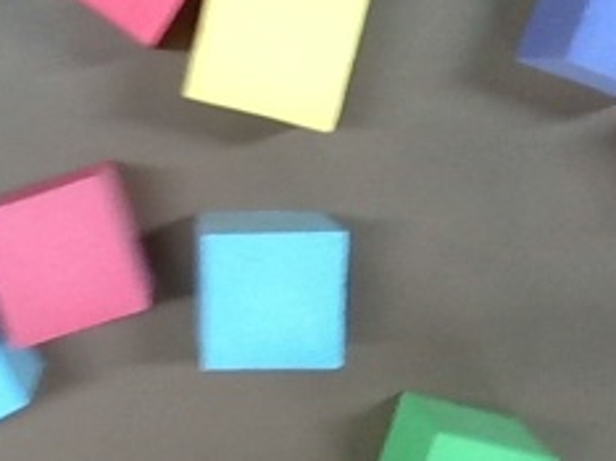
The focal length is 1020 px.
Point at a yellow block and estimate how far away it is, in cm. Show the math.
Location: (282, 14)
Edges: (201, 15), (354, 55)
Size in the image = sqrt((354 - 201)**2 + (55 - 15)**2) = 158 px
Real size ~ 6.3 cm
Distance = focal length * real size / size in the image = 1020 * 6.3 / 158 = 40.7 cm
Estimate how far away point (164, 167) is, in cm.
47.6
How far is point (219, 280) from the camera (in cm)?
43.0
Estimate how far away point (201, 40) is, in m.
0.40
